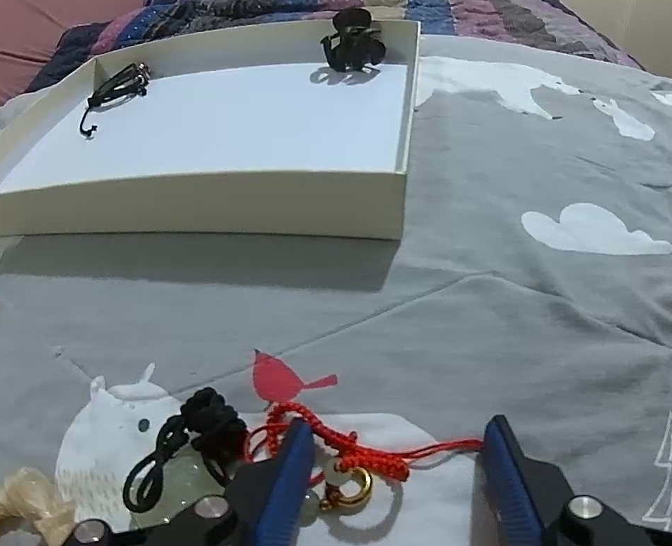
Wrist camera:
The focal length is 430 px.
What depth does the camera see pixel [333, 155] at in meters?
0.230m.

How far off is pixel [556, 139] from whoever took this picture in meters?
0.234m.

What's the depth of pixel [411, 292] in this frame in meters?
0.161m.

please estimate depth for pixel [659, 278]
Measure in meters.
0.155m.

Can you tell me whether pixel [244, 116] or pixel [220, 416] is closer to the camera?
Pixel [220, 416].

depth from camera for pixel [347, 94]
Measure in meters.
0.285m.

